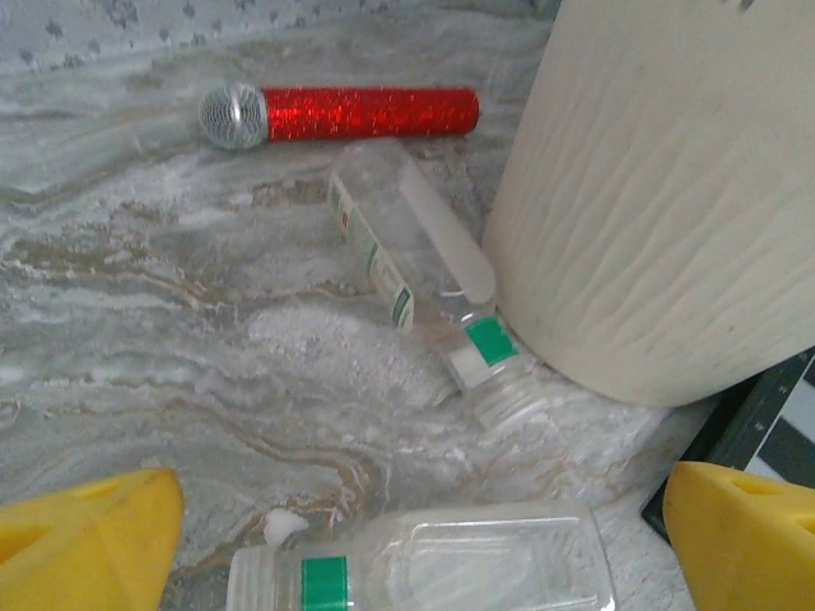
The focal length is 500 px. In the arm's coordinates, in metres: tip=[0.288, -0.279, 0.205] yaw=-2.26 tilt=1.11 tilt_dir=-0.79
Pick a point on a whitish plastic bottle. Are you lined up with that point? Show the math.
Whitish plastic bottle: pixel (428, 267)
Going straight down, the gripper lands at: (353, 595)
Error right in the image ≈ 0.030 m
Error up in the image ≈ 0.171 m
Image right, in the arm's axes = (cos(yaw), sin(yaw)) = (cos(-2.26), sin(-2.26)) = (-0.636, -0.772)
Image up, in the arm's axes = (-sin(yaw), cos(yaw)) = (0.772, -0.636)
Move = error right × image right + error up × image up = 0.030 × (-0.636, -0.772) + 0.171 × (0.772, -0.636) = (0.113, -0.132) m
Target = tip + move = (0.288, -0.279) + (0.113, -0.132) = (0.401, -0.411) m
Distance to move = √(0.113² + (-0.132)²) = 0.174 m
Lined up (within 0.02 m)? 0.174 ≥ 0.02, so no
